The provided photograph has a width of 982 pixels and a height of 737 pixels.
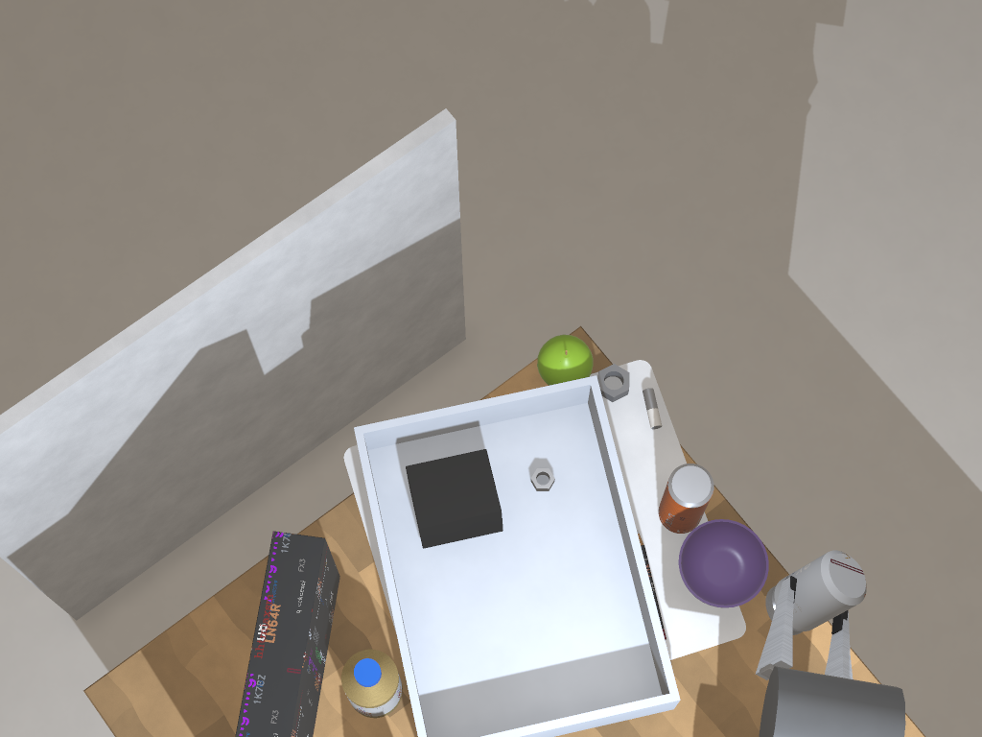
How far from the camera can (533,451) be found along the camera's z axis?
2.152 m

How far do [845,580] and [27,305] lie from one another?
1.638 metres

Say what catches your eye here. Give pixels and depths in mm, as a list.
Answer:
- battery [652,408]: 2158 mm
- box [455,498]: 2062 mm

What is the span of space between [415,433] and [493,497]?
5.49 inches

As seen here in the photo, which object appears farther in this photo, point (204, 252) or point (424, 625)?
point (204, 252)

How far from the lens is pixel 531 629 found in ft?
6.824

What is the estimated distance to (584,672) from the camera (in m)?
2.063

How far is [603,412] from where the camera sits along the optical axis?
2.093m

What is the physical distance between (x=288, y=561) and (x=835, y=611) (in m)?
0.590

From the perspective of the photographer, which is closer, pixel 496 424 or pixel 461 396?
pixel 496 424

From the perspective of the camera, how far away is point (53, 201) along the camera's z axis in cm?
298.8

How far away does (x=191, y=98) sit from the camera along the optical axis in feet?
10.013

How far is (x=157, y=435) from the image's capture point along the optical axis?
92.36 inches

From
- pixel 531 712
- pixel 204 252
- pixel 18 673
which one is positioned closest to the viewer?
pixel 531 712

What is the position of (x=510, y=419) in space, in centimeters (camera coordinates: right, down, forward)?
(2.4, 6.4, 216.5)

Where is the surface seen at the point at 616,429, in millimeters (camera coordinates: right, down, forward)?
(156, 76, 2164)

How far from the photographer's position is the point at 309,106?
304.6 centimetres

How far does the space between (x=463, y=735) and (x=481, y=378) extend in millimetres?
939
